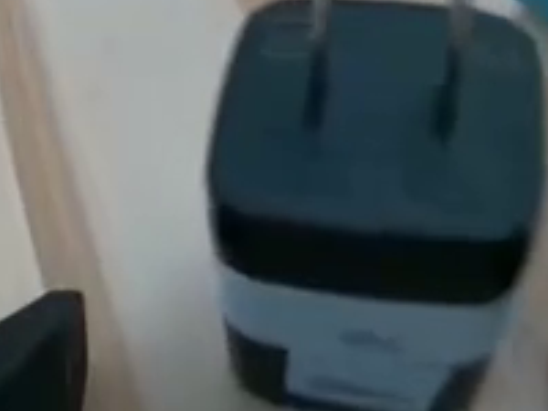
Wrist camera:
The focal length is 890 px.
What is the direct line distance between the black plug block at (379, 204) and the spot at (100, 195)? Roughly 6.0cm
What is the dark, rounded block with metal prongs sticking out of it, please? A plug-in power adapter
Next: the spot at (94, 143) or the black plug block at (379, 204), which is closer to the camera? The black plug block at (379, 204)
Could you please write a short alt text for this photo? A blurry close-up of a dark plug-in adapter with its prongs pointing up, resting on a pale surface.
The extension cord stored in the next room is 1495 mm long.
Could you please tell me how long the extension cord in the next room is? 1495 mm
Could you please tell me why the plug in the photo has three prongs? It actually appears to have two prongs, not three.
